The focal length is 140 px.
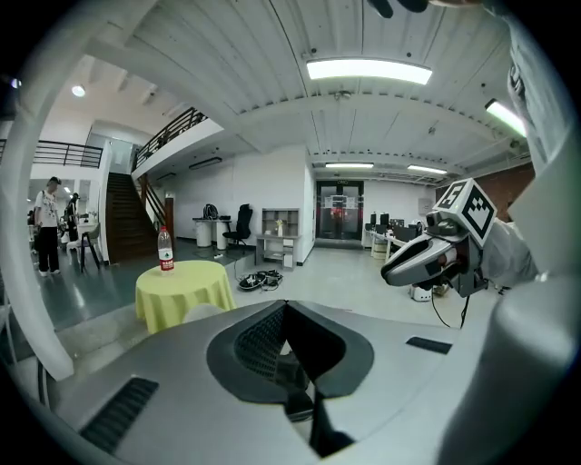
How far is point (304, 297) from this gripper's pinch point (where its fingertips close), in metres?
1.936

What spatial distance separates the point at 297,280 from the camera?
2.370 m

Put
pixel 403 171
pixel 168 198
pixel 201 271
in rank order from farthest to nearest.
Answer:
pixel 403 171, pixel 168 198, pixel 201 271

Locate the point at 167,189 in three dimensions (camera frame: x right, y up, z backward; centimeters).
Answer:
(-492.7, 177.3, -438.9)

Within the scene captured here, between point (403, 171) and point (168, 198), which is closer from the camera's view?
point (168, 198)

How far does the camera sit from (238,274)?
2447 mm

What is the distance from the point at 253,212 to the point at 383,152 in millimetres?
3709

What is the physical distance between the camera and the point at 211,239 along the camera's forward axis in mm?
3721

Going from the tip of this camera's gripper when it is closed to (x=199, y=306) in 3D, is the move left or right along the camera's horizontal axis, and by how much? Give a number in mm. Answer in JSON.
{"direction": "left", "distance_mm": 312}

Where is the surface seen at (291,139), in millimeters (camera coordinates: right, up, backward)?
(85, 2092, -2720)

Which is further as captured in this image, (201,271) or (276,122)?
(276,122)

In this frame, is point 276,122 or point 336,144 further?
point 336,144

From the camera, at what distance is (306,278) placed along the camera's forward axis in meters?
2.445

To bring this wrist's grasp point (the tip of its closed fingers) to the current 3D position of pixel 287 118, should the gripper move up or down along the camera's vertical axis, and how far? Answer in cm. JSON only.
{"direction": "up", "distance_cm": 207.5}

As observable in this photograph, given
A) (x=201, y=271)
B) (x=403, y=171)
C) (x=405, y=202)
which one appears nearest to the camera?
(x=201, y=271)

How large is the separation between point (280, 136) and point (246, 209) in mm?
1845

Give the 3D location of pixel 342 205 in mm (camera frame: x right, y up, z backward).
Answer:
(2138, 1056, -5093)

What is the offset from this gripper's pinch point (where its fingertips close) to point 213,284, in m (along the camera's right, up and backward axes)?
(-0.439, -0.250, -0.601)

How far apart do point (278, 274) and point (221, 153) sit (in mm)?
3460

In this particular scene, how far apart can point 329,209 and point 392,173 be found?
263.3 cm

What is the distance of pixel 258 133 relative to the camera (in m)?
2.469

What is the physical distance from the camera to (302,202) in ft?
9.656

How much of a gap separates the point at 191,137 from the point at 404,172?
5.907 m

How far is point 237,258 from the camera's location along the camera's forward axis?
102.61 inches

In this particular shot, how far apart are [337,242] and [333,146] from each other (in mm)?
3513

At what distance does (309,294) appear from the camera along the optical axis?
74.53 inches

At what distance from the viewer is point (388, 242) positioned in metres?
2.642
